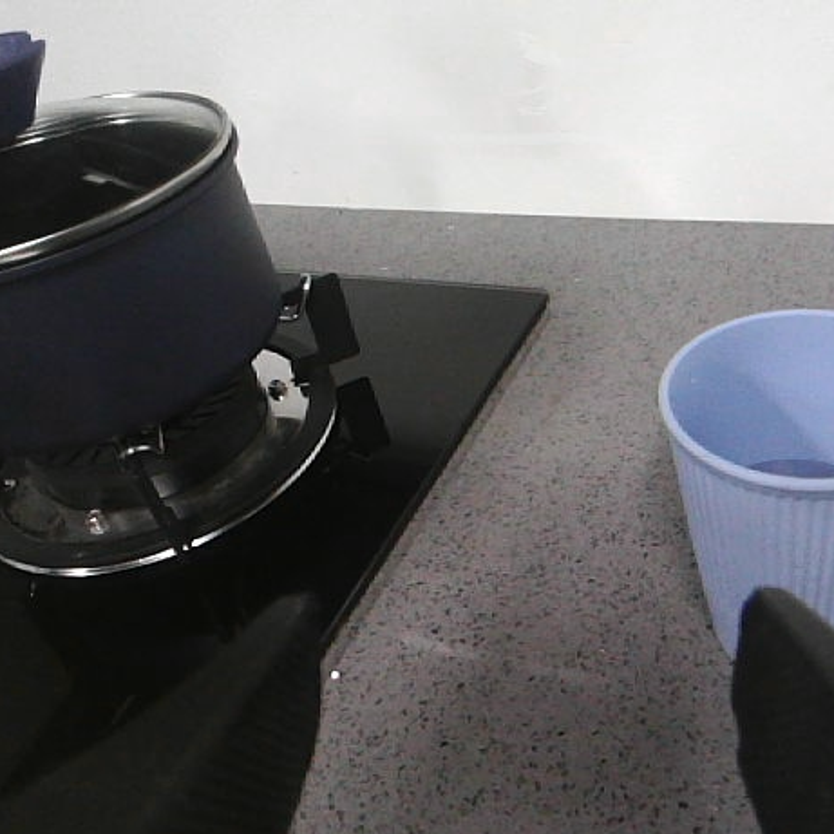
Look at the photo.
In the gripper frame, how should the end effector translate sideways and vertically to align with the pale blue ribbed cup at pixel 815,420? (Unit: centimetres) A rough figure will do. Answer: 10 to the right, 4 down
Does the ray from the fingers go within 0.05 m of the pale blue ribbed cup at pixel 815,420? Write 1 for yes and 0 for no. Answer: 0
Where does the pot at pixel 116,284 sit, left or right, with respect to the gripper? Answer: left
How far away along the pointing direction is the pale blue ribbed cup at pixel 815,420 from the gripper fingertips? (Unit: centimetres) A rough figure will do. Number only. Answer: 18
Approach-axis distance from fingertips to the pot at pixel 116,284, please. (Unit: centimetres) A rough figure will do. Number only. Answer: 22
